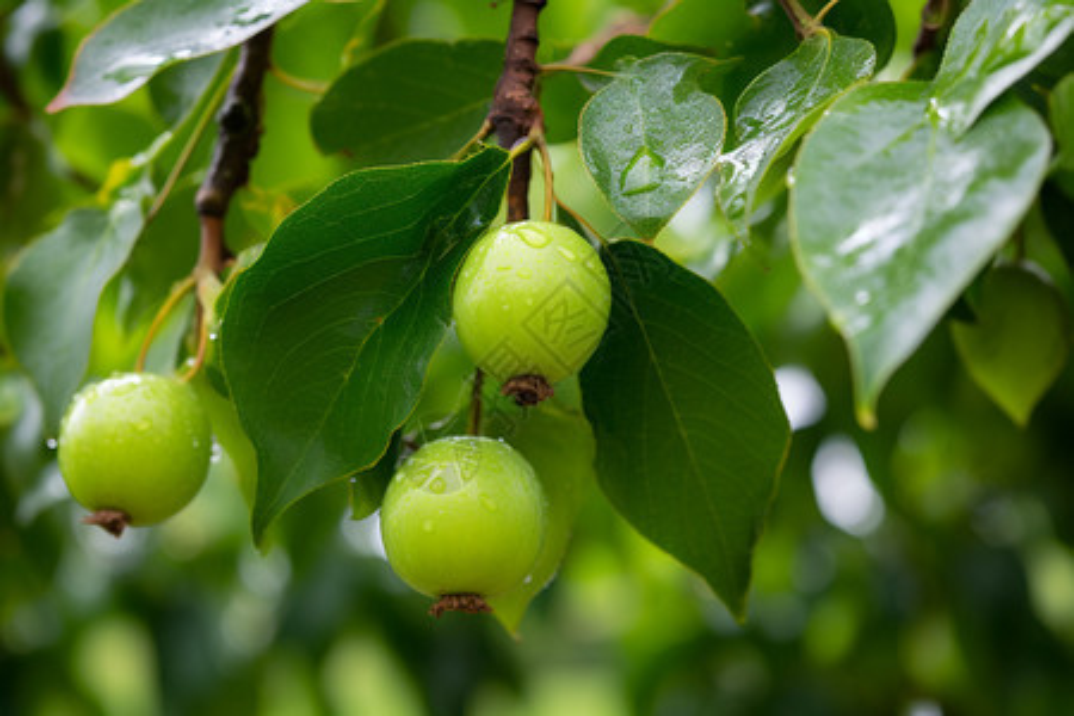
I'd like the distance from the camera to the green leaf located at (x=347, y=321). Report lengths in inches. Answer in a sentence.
The depth is 15.3 in.

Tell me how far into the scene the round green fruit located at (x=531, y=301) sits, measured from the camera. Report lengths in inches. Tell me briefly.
14.0 in, roughly.

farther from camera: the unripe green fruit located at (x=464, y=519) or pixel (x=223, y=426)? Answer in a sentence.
Pixel (x=223, y=426) is the farther one.

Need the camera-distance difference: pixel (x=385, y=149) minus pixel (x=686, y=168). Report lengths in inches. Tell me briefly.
Around 5.3 in deeper.

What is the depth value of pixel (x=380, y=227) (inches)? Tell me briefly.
15.1 in, roughly.

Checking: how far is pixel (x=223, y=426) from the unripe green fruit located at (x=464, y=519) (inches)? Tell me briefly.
roughly 4.8 in

